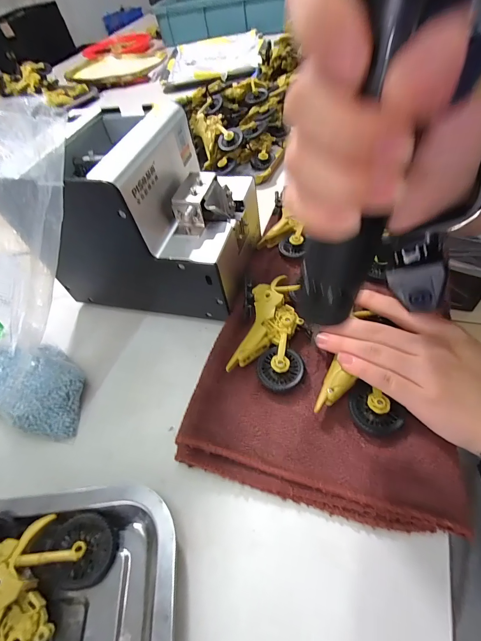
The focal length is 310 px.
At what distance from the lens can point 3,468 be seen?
0.238 metres

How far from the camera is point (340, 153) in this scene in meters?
0.112

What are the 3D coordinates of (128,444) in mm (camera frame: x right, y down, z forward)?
(-86, 96, 234)

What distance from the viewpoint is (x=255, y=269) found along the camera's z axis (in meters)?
0.312

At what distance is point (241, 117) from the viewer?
485 mm

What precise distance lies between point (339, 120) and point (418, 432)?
0.647 ft

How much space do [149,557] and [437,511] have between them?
0.178 m

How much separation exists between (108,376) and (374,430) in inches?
8.77

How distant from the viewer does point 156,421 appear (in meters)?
0.248

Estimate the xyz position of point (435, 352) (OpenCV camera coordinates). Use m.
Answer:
(0.131, 0.022, 0.207)

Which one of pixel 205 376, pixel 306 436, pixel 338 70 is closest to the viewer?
pixel 338 70

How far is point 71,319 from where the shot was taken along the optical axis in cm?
33.6

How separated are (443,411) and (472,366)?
0.116 ft

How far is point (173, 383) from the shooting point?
26.9 cm

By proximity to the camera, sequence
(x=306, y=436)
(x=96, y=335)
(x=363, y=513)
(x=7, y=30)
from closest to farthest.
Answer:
(x=363, y=513), (x=306, y=436), (x=96, y=335), (x=7, y=30)

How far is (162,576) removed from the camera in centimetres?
17.3

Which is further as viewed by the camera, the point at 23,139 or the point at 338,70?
the point at 23,139

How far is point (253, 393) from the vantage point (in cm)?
24.4

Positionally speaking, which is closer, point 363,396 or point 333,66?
point 333,66

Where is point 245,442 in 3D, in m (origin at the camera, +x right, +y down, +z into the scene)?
(0.004, 0.088, 0.220)

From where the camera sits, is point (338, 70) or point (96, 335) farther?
point (96, 335)

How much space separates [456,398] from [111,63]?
1.193 metres

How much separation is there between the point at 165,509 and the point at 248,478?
2.21 inches
